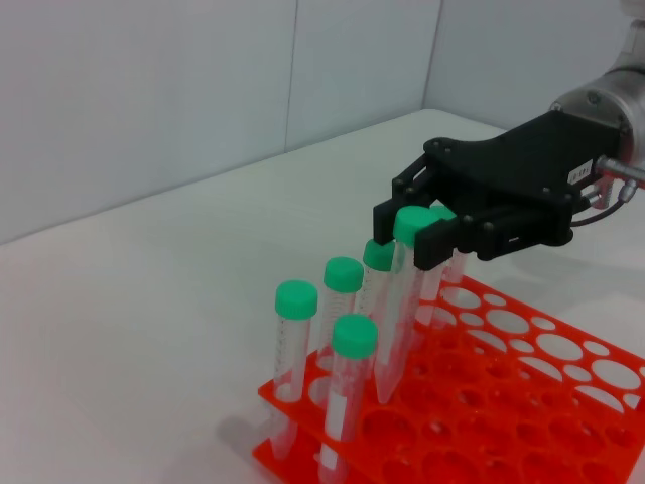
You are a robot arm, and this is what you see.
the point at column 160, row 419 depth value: 378mm
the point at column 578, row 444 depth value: 341mm
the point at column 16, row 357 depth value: 409mm
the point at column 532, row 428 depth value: 339mm
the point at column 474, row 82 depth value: 1014mm
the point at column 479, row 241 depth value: 314mm
